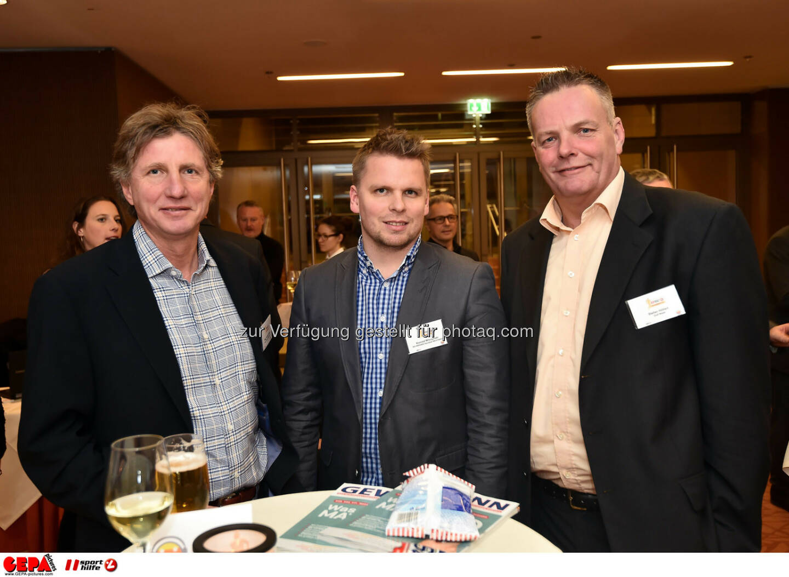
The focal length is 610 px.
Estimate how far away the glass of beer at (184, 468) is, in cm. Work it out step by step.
Endpoints: (183, 433), (192, 510)
Physical size ≈ 14.2 cm
Size in pixels = √((192 − 183)² + (510 − 433)²) = 78 px
Distance from the camera = focal length × physical size ÷ size in pixels = 610 × 14.2 ÷ 78 = 111.1 cm
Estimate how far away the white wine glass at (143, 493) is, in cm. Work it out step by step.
Endpoints: (143, 434), (143, 552)
Physical size ≈ 19.3 cm
Size in pixels = 552 − 434 = 118 px
Distance from the camera = focal length × physical size ÷ size in pixels = 610 × 19.3 ÷ 118 = 99.8 cm
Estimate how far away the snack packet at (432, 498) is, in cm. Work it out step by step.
Endpoints: (385, 528), (478, 528)
Physical size ≈ 17.9 cm
Size in pixels = 478 − 385 = 93 px
Distance from the camera = focal length × physical size ÷ size in pixels = 610 × 17.9 ÷ 93 = 117.4 cm
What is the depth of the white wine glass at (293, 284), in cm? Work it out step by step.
Endpoints: (297, 270), (287, 301)
Physical size ≈ 31.6 cm
Size in pixels = √((297 − 287)² + (301 − 270)²) = 33 px
Distance from the camera = focal length × physical size ÷ size in pixels = 610 × 31.6 ÷ 33 = 584.1 cm
